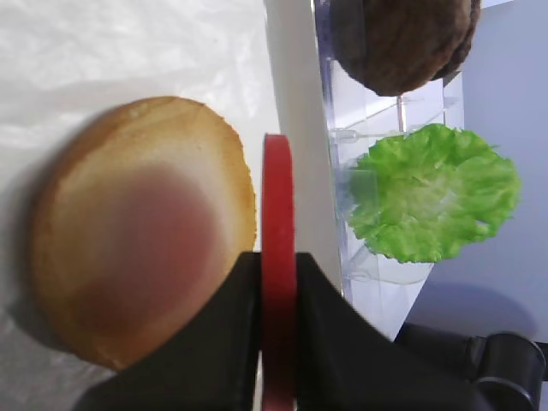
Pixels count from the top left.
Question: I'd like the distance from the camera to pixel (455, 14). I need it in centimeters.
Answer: 21.1 centimeters

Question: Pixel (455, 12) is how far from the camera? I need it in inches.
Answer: 8.3 inches

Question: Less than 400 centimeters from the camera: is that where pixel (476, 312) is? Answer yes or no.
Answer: yes

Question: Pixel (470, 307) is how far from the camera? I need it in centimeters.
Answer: 211.6 centimeters

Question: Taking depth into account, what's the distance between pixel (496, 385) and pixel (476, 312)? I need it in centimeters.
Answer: 194.6 centimeters

